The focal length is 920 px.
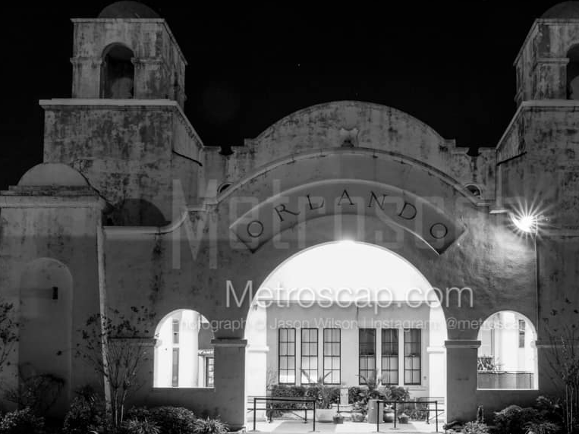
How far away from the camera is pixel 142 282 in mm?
22891

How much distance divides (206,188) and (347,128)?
5.07 meters

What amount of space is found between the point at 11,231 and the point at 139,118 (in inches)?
244

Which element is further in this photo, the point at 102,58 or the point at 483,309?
the point at 102,58

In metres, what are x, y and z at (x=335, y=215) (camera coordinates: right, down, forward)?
(1.14, -0.05, 23.01)

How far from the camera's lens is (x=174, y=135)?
27953 mm

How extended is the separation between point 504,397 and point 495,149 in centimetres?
1066

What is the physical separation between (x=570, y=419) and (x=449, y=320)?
148 inches

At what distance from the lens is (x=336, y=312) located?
1231 inches

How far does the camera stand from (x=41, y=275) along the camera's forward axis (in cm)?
2325

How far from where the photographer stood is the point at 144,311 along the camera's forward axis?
74.6 ft

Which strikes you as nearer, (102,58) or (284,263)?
(284,263)

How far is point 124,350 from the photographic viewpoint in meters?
22.5

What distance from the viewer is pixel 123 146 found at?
27.6m

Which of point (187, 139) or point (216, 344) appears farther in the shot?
point (187, 139)

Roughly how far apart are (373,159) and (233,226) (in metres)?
3.88

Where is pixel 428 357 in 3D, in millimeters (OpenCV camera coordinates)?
(4551, 4615, 29789)

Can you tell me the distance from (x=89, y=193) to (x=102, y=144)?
5.28 metres

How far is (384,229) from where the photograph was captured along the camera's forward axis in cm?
2290

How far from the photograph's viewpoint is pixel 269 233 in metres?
23.1

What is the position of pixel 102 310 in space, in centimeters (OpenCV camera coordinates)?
(-451, 228, 2255)
